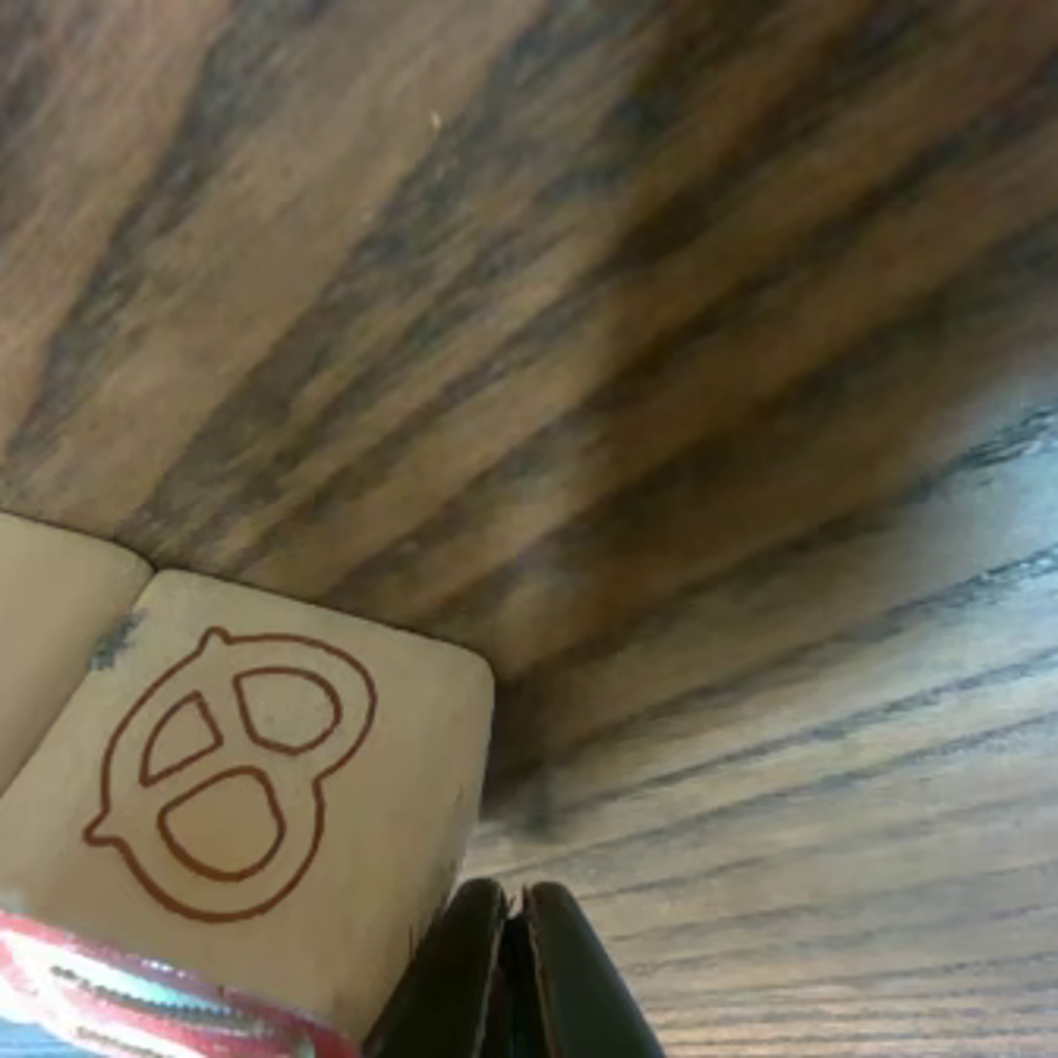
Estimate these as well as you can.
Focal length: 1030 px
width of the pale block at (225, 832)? Around 3.1 centimeters, I'd say.
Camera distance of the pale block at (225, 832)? Depth: 7.0 centimeters.
